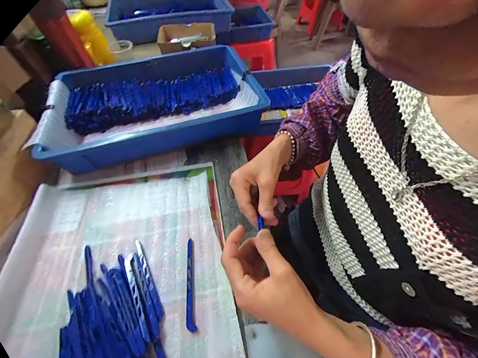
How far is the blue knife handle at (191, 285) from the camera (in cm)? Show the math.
Endpoints: (188, 239), (192, 333)
Physical size ≈ 13.6 cm
Apparent size = √((192 − 188)² + (333 − 239)²) = 94 px
Focal length ≈ 210 px
Depth = focal length × physical size ÷ apparent size = 210 × 13.6 ÷ 94 = 30.4 cm
